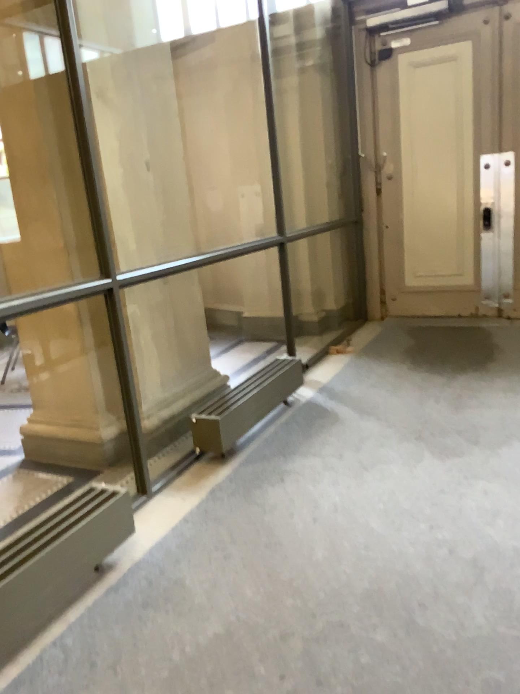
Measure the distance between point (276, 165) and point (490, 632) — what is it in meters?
3.38

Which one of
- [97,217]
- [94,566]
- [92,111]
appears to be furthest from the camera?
[92,111]

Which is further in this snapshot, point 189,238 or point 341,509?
point 189,238

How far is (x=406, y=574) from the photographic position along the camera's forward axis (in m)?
2.18

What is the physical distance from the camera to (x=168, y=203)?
3.75 meters

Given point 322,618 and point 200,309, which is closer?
point 322,618

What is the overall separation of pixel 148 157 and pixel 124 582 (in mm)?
2469

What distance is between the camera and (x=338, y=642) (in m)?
1.89

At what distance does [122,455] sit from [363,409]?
5.29 feet

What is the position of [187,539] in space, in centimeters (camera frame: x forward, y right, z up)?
(256, -33, -87)

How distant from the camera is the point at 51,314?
339cm

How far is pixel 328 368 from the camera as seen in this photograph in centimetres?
484

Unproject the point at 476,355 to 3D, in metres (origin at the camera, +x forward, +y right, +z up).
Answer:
(4.84, 1.83, -0.09)

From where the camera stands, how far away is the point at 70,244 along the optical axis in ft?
10.7

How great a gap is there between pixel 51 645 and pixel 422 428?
2.33 metres

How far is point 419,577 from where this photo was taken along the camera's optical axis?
2.16 meters

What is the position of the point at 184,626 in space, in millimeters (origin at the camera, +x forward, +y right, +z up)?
(2039, -274, -1003)

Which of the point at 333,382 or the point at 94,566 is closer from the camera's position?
the point at 94,566

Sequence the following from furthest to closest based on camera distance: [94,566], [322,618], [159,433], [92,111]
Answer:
[159,433] > [92,111] > [94,566] > [322,618]

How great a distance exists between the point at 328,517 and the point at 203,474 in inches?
32.7

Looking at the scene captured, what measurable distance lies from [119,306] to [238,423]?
3.47 ft

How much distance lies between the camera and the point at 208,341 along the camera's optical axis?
15.8 feet

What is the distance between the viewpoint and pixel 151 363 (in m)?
3.62
